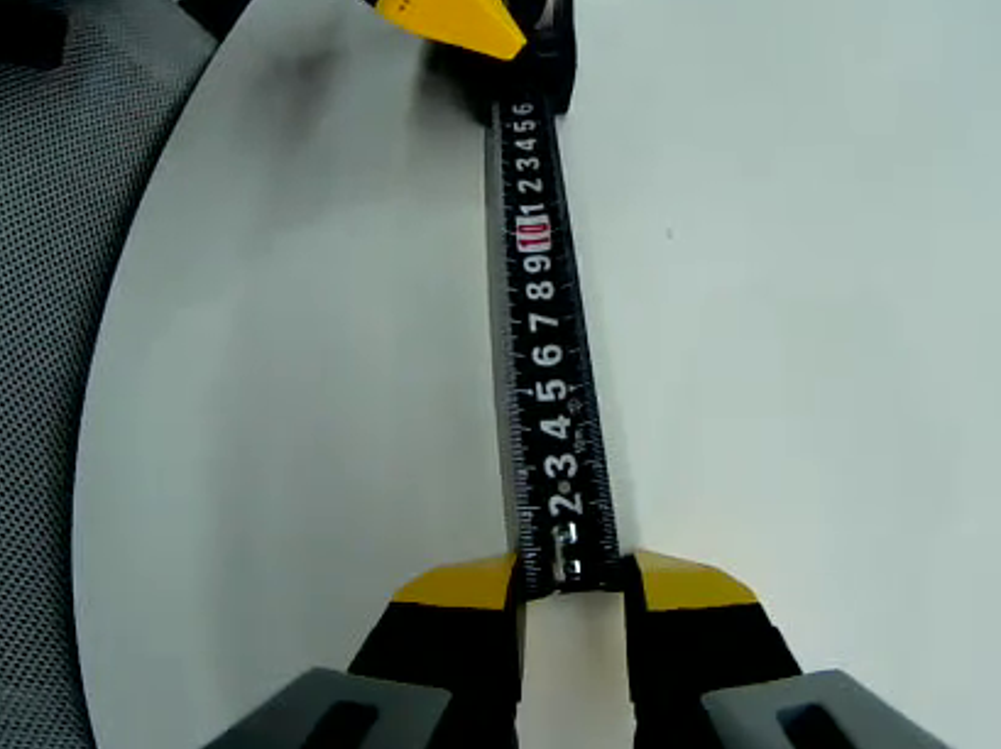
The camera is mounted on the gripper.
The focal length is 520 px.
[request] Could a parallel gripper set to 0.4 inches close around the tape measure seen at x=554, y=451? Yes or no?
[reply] No
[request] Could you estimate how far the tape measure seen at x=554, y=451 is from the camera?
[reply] 5.1 inches
